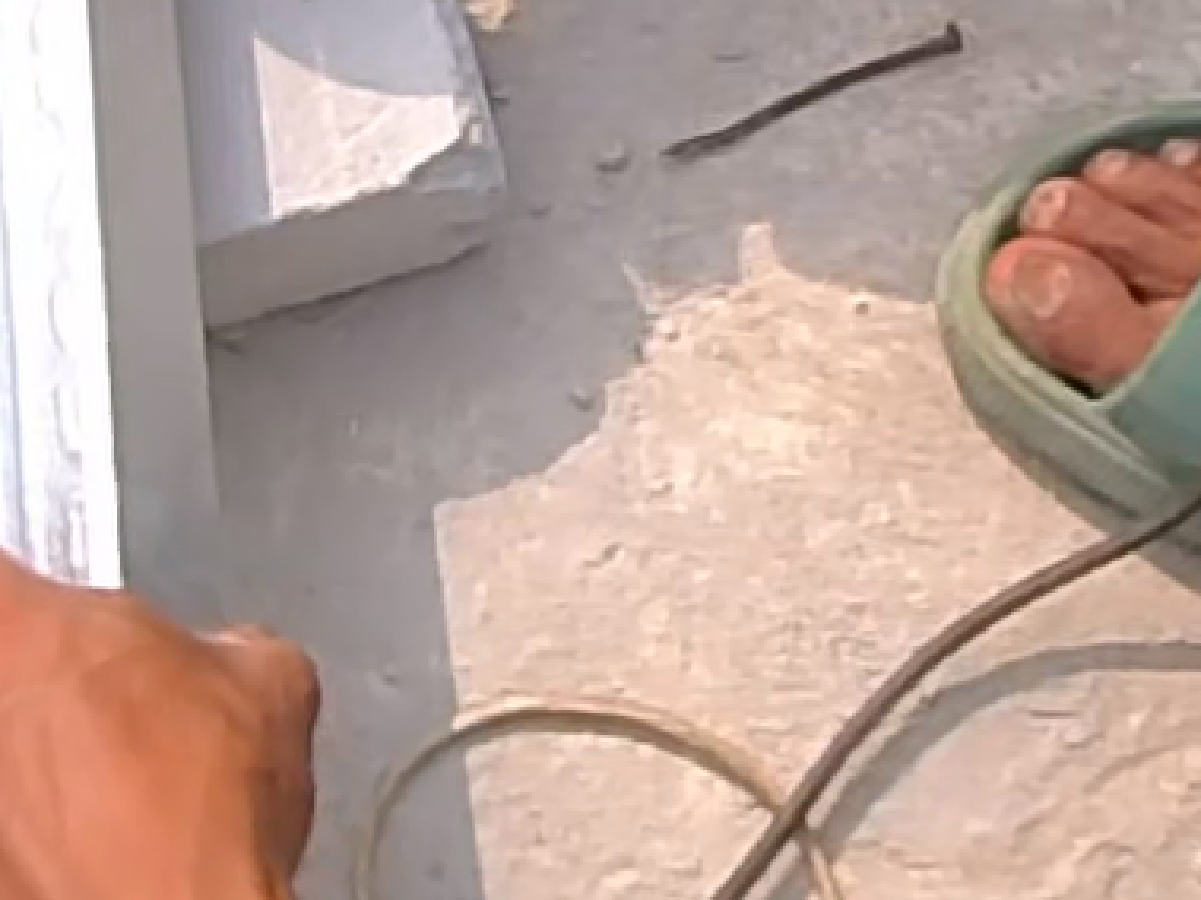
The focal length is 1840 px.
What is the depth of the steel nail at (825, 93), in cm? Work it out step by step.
Edge pixels: (666, 160), (963, 35)
True size ≈ 10.0 cm
Size in the image = sqrt((963 - 666)^2 + (160 - 35)^2) = 322 px
Distance = focal length * true size / size in the image = 1840 * 10.0 / 322 = 57.1 cm
